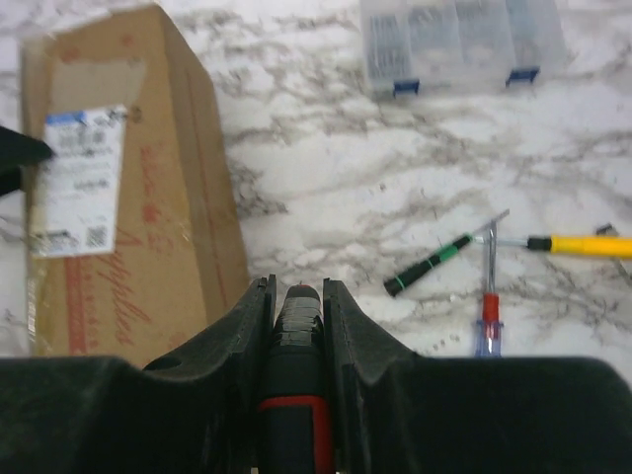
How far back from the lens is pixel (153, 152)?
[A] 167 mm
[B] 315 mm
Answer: B
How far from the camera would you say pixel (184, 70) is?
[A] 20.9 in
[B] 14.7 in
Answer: B
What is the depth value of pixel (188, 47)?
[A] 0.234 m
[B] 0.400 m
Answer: B
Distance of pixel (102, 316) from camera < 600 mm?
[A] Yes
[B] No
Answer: A
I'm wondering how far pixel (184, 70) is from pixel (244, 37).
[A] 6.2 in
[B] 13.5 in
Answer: A
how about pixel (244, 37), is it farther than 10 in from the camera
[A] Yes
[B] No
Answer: A
